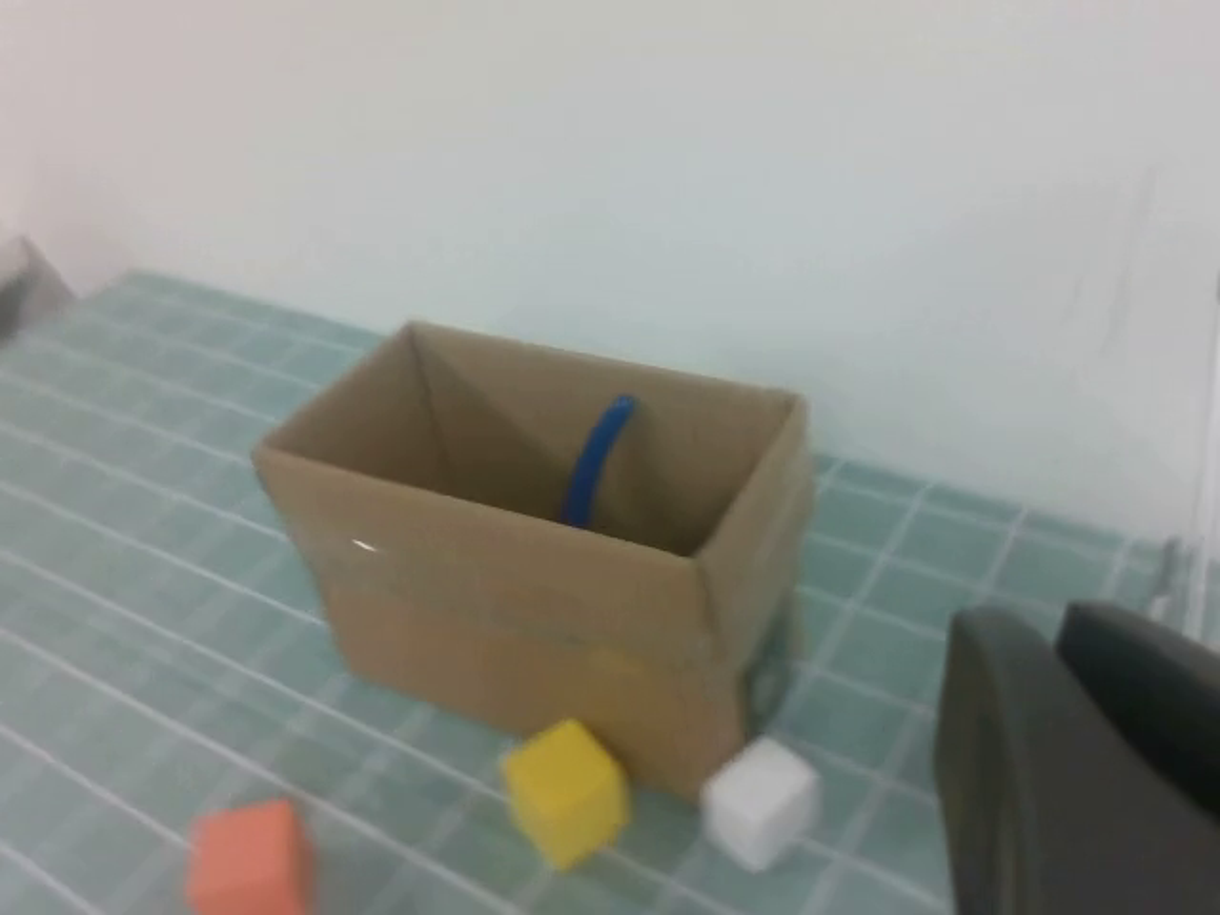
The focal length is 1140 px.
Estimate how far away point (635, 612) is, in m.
0.439
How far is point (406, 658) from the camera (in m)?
0.554
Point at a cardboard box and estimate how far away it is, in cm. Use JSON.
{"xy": [645, 647], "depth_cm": 45.1}
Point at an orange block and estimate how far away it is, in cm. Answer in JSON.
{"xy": [252, 862], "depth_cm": 45.9}
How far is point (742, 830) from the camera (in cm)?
47.6
